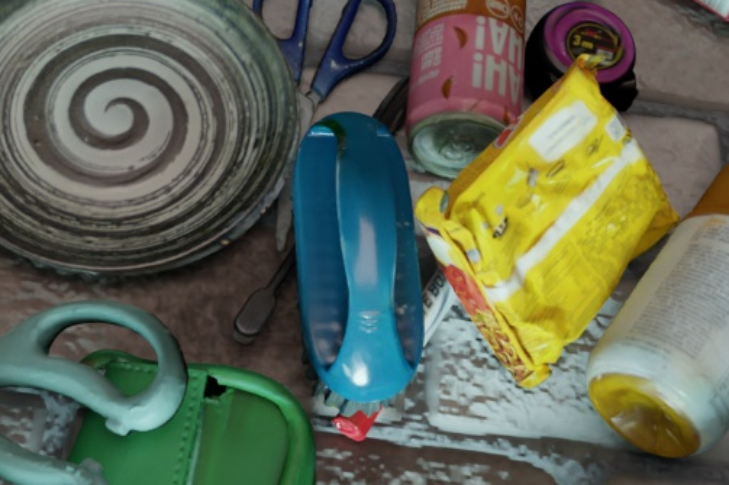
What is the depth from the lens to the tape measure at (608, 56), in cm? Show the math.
Edge pixels: (524, 56), (636, 56)
True size across the line of sight ≈ 5.8 cm
Size in pixels = 636 - 524 = 112 px
Focal length ≈ 1330 px
Distance from the camera = focal length * true size / size in pixels = 1330 * 5.8 / 112 = 68.9 cm
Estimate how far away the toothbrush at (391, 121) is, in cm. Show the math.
Edge pixels: (408, 86), (236, 340)
True size across the line of sight ≈ 15.1 cm
Size in pixels = sqrt((408 - 236)^2 + (340 - 86)^2) = 307 px
Distance from the camera = focal length * true size / size in pixels = 1330 * 15.1 / 307 = 65.4 cm
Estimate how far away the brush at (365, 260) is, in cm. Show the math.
Edge pixels: (348, 111), (367, 410)
True size across the line of sight ≈ 13.3 cm
Size in pixels = sqrt((367 - 348)^2 + (410 - 111)^2) = 300 px
Distance from the camera = focal length * true size / size in pixels = 1330 * 13.3 / 300 = 59.0 cm
